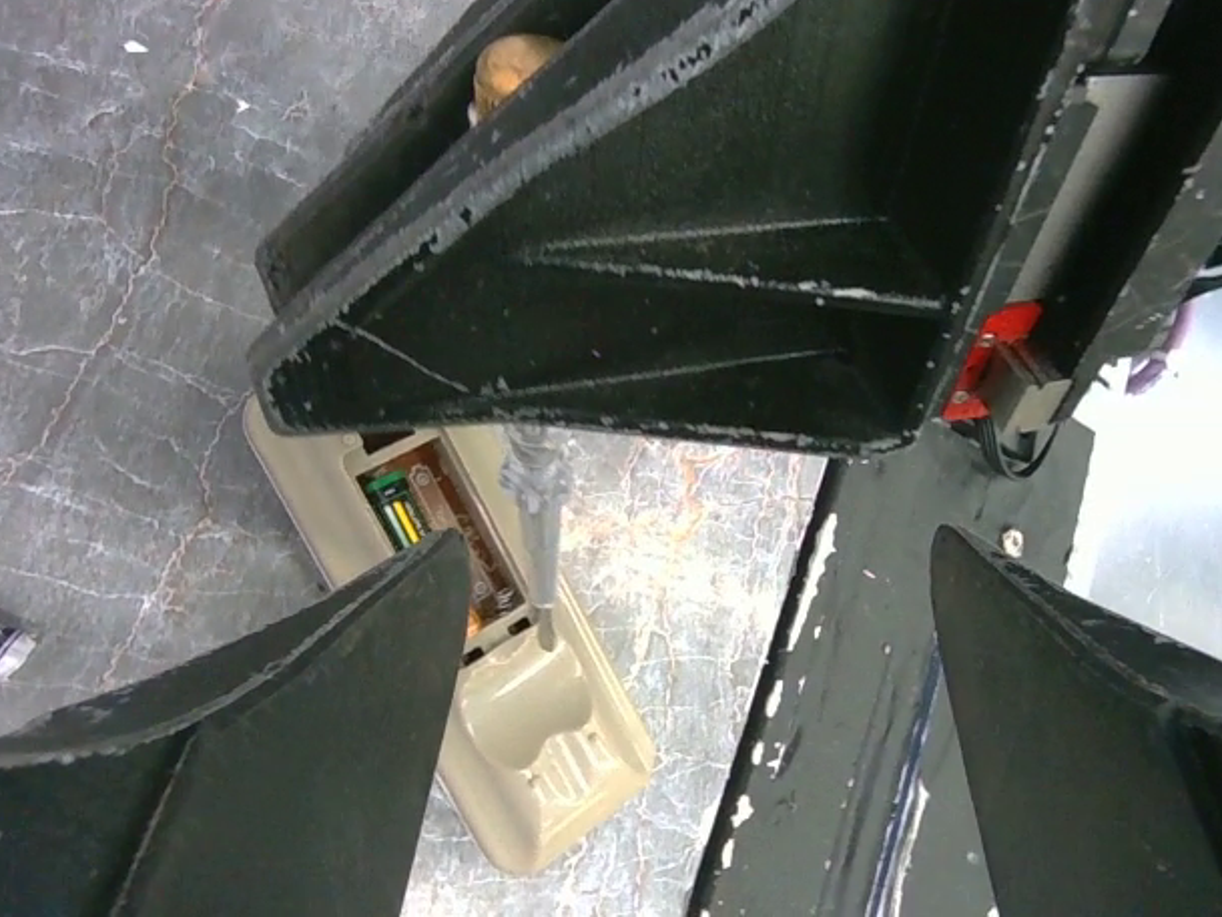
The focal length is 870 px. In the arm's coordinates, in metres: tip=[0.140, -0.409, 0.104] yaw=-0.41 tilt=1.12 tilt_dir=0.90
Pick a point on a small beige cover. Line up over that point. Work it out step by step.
Small beige cover: at (548, 745)
Going straight down, the gripper lands at: (530, 562)
Offset right in the picture: about 0.002 m
Offset up in the picture: about -0.046 m
Picture right, in the arm's axes = (cos(yaw), sin(yaw)) = (cos(-0.41), sin(-0.41)) = (0.917, -0.399)
Picture up, in the arm's axes = (-sin(yaw), cos(yaw)) = (0.399, 0.917)
Move = offset right * picture right + offset up * picture up = 0.002 * (0.917, -0.399) + (-0.046) * (0.399, 0.917) = (-0.017, -0.043) m
New position = tip + move = (0.140, -0.409) + (-0.017, -0.043) = (0.123, -0.452) m
Length of the move = sqrt((-0.017)^2 + (-0.043)^2) = 0.046 m
Lined up to begin with (within 0.02 m)? 0.046 >= 0.02, so no
